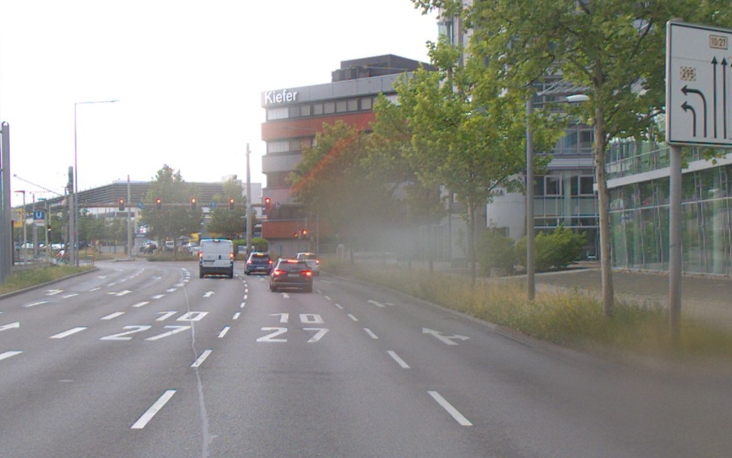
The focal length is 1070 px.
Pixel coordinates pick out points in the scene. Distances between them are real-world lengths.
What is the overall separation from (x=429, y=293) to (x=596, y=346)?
819 inches

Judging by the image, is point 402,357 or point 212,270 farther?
point 212,270

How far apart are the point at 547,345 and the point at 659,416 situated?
935cm

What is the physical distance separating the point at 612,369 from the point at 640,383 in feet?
4.53

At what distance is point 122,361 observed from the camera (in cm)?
1681

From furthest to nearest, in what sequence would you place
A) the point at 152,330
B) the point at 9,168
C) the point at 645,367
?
the point at 9,168
the point at 152,330
the point at 645,367

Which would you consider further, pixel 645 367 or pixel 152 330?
pixel 152 330

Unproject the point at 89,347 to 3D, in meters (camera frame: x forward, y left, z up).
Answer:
(19.25, 5.04, -2.06)

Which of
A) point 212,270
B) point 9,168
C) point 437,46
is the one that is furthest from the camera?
point 212,270

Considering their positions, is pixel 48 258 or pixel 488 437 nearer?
pixel 488 437

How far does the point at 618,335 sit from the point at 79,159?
201ft

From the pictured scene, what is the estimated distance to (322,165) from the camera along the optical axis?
2917 inches

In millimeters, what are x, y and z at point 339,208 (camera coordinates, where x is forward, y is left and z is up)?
(72068, 1819, 1313)

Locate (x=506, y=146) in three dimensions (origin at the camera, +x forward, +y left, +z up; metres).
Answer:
(37.78, -4.92, 2.76)

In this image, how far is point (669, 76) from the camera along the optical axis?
1595 centimetres

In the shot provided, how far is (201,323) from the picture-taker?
25954mm

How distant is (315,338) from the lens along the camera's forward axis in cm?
2212

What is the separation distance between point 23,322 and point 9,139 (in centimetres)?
2669

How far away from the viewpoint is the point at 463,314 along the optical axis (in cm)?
3052

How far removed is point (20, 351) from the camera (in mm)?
18348

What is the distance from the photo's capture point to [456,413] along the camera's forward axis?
37.3ft

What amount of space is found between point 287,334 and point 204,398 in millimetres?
10639

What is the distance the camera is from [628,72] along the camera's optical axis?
1883 centimetres
